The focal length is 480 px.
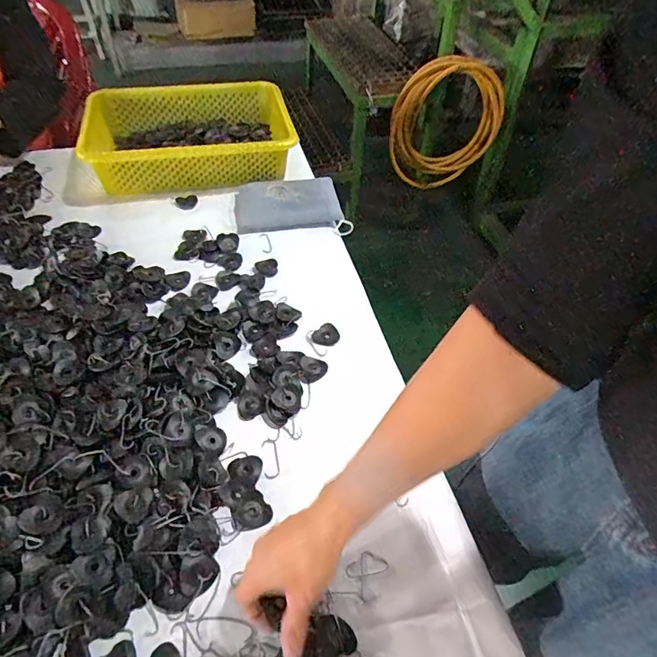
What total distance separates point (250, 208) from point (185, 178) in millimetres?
137

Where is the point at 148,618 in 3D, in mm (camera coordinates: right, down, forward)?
(-155, 251, 412)

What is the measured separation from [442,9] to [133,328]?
2531mm

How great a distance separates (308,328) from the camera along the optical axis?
0.640m

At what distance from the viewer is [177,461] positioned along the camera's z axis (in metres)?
0.490

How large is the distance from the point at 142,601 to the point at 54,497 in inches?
5.06

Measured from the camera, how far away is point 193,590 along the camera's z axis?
1.400 feet

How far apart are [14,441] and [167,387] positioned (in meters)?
0.153

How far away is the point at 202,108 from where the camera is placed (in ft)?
3.161

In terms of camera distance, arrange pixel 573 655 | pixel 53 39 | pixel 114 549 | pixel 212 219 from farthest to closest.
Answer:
pixel 53 39 → pixel 212 219 → pixel 114 549 → pixel 573 655

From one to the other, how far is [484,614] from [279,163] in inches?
28.50

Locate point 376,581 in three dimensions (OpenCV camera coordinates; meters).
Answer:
(0.044, 0.235, 0.443)

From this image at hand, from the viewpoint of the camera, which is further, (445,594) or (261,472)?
(261,472)

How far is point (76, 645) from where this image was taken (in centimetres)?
38.9

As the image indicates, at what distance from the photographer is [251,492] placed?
48.9 centimetres

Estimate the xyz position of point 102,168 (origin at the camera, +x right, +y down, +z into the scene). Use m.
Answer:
(-0.350, -0.248, 0.739)

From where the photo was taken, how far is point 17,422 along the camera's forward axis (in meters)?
0.495

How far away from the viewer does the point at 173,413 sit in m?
0.522

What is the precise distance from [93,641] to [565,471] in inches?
16.29

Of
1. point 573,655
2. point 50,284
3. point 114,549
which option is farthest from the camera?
point 50,284

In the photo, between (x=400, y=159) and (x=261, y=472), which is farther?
(x=400, y=159)

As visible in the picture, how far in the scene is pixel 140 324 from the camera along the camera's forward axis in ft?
1.958
